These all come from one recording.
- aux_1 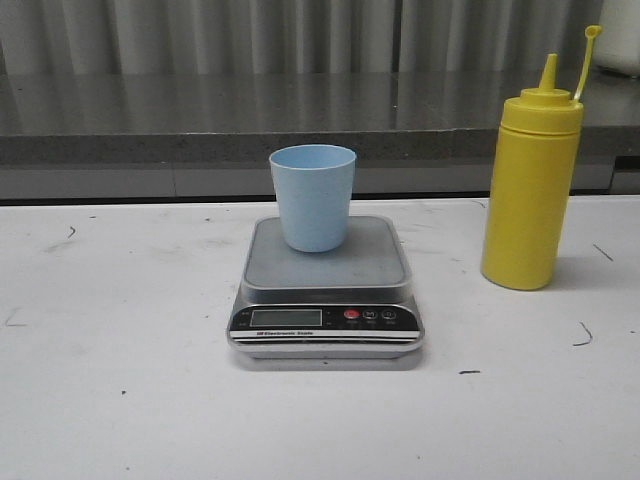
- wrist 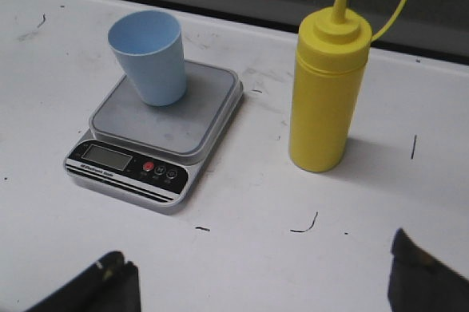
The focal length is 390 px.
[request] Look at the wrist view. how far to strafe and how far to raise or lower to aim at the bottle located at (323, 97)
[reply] 2.3 inches to the right, 0.3 inches up
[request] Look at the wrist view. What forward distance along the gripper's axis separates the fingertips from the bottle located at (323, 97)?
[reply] 10.0 inches
